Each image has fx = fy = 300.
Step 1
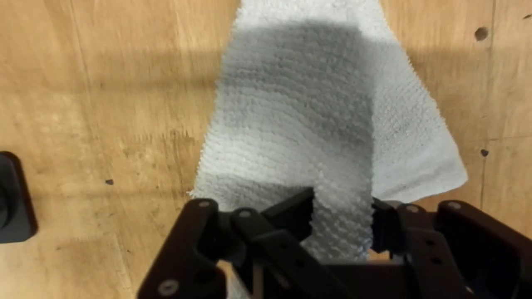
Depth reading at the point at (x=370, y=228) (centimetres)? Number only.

13.1

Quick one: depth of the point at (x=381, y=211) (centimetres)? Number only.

12.7

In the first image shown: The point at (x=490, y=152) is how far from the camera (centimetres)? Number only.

24.5

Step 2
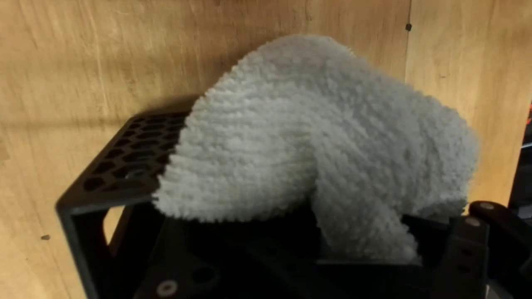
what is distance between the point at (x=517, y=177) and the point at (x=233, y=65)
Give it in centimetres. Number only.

47.0

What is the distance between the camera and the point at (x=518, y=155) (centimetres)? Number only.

31.9

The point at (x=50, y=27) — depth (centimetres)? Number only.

19.4

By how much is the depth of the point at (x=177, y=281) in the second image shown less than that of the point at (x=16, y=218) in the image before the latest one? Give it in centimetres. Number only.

17.8

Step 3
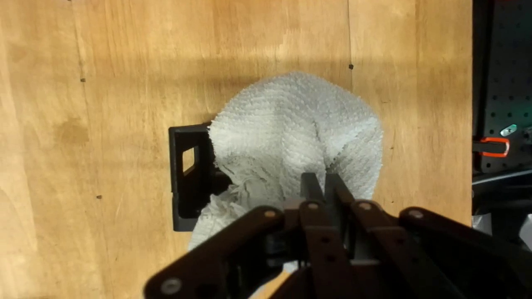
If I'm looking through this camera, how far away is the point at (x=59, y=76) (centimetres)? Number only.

34.1

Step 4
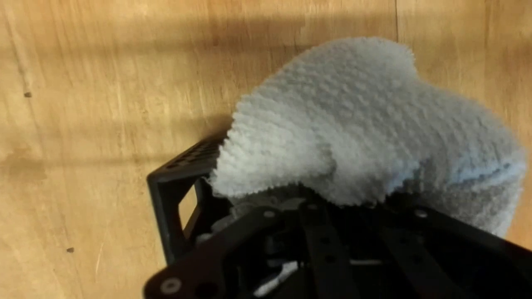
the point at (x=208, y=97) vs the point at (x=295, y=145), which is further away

point at (x=208, y=97)

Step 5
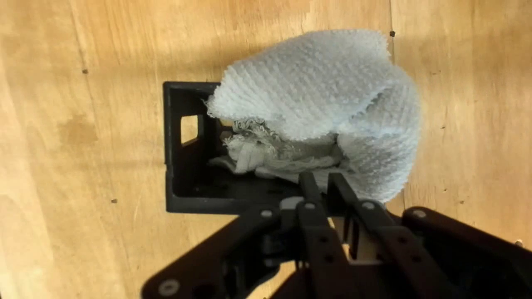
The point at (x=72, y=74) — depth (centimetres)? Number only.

30.3

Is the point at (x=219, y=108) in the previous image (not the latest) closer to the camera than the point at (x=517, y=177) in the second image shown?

yes

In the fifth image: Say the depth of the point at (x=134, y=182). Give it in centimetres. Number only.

32.1

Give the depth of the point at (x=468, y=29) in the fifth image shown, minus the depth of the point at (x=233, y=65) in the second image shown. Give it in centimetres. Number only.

7.1

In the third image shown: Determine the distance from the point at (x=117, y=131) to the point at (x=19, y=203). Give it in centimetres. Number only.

14.3

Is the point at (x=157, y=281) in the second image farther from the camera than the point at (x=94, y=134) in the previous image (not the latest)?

no

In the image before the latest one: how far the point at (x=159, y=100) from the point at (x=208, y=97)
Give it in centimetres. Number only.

4.0

